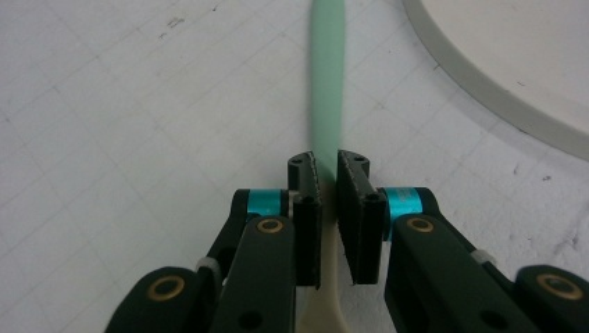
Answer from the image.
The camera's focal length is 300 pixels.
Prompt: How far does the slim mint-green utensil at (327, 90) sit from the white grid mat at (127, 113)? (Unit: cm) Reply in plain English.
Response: approx 8.5 cm

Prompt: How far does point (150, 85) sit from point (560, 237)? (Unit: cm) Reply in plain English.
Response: approx 16.4 cm

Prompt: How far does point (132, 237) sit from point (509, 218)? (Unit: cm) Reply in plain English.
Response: approx 13.0 cm

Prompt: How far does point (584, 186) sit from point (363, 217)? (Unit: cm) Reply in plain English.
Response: approx 8.6 cm

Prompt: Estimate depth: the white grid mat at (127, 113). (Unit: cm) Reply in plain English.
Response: The white grid mat at (127, 113) sits about 12.8 cm away.

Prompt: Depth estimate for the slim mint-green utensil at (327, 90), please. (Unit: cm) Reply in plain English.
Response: The depth is 12.3 cm.

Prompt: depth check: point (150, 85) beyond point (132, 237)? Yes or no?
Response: Yes.

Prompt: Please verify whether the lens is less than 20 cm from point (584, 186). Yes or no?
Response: Yes.

